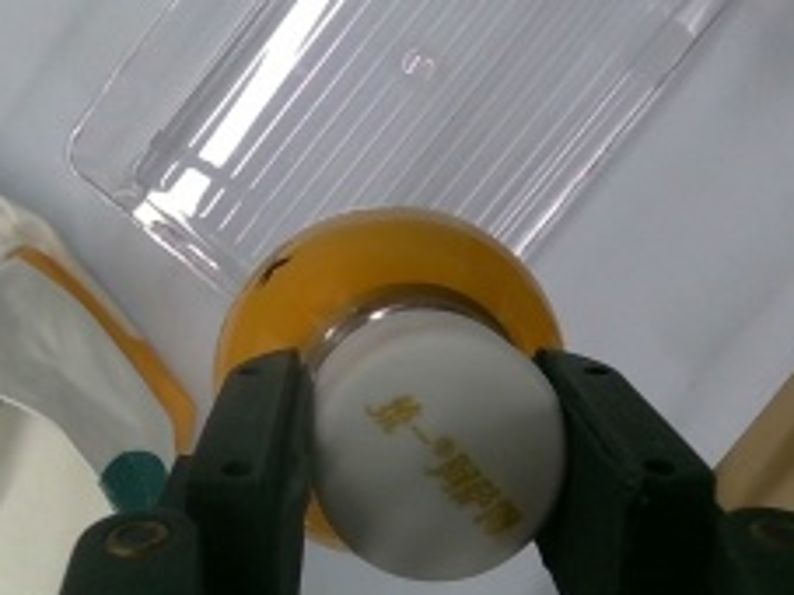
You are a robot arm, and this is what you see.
The width of the white cap seen at (435, 404) is 29 mm.
From where the picture was taken, the white cap seen at (435, 404) is about 89 mm away.
